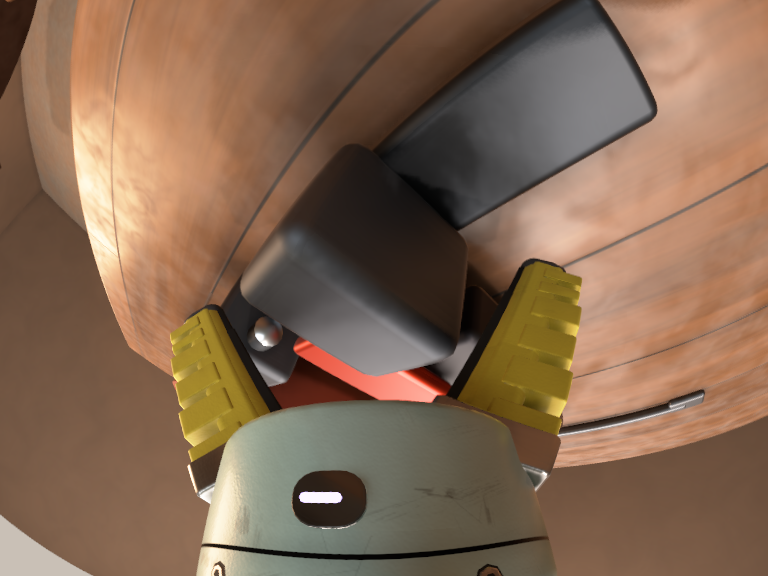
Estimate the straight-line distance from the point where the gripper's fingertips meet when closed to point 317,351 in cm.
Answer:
4.9

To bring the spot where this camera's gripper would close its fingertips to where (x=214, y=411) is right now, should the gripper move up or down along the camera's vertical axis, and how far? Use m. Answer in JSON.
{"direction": "down", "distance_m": 0.021}

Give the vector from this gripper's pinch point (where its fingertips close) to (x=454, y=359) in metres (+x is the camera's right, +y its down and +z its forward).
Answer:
(0.041, 0.026, 0.033)

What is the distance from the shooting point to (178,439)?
6.747 ft

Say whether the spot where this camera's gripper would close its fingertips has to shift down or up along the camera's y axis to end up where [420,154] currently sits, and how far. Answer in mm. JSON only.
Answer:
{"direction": "up", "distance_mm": 57}

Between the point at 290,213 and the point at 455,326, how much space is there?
6.2 centimetres

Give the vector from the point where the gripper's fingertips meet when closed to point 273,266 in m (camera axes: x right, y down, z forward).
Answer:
(-0.025, -0.016, -0.036)

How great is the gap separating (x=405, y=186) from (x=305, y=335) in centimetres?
6.5

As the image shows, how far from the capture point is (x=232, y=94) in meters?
0.119

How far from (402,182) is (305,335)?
0.066m

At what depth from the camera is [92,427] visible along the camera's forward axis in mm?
1560

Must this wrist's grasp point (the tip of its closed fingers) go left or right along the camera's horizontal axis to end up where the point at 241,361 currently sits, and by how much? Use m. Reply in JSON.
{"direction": "left", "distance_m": 0.037}

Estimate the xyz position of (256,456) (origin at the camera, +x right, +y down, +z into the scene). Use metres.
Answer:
(-0.019, 0.026, 0.040)

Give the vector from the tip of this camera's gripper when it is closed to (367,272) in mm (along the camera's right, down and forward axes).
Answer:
(1, -14, -35)

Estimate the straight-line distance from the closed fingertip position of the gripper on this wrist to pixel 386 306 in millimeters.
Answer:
33

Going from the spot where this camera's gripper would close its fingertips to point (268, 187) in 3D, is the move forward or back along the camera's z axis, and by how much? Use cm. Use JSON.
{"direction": "forward", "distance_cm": 4.5}

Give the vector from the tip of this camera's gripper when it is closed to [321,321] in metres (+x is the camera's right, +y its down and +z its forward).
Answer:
(-0.015, 0.001, -0.021)

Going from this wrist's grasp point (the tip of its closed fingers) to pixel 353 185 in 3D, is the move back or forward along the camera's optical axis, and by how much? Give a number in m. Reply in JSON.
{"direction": "back", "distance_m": 0.027}

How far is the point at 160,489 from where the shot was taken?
5.742 ft

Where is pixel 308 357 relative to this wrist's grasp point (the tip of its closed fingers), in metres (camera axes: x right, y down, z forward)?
(-0.035, 0.027, 0.043)
